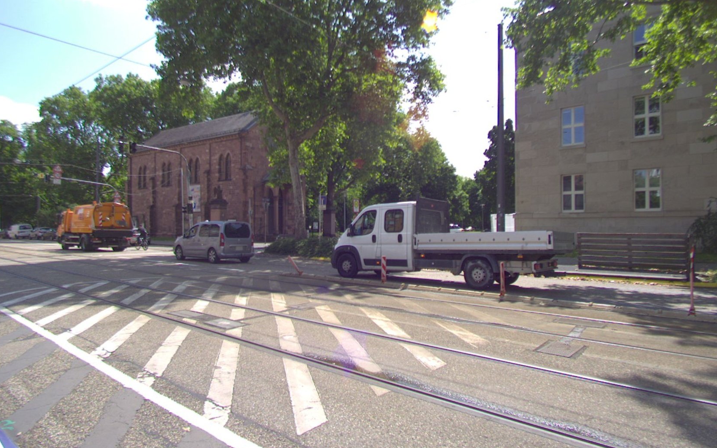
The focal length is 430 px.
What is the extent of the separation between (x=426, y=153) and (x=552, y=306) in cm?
4834

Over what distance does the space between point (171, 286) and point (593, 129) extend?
21539mm

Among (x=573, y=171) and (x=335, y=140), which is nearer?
(x=573, y=171)

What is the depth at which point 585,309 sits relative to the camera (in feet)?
26.3

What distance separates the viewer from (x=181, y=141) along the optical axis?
44621mm

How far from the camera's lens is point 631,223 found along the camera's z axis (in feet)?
71.8

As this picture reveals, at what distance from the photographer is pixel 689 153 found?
20512mm

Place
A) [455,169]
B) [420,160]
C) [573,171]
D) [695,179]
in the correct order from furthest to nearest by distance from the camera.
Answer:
[455,169], [420,160], [573,171], [695,179]

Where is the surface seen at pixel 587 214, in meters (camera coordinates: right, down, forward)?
(11.79, -0.48, 23.00)

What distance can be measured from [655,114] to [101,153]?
2633 inches

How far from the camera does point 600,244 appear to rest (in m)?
14.9

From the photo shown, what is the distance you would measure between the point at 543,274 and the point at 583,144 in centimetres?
1628

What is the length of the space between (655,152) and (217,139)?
109 ft

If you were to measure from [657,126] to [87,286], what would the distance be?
2977cm

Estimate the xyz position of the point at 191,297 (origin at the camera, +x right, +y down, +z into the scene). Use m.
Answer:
(-3.87, 1.64, 9.82)

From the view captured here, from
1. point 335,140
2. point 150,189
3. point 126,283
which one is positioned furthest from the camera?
point 150,189

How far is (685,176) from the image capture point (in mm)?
20616

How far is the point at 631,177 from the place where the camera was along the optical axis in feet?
71.9

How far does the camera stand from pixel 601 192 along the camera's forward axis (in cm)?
2270

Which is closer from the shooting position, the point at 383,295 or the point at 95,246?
the point at 383,295

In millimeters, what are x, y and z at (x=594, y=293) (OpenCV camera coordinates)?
(5674, 1642, 10778)

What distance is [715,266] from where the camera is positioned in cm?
1535

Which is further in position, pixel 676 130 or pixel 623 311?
pixel 676 130
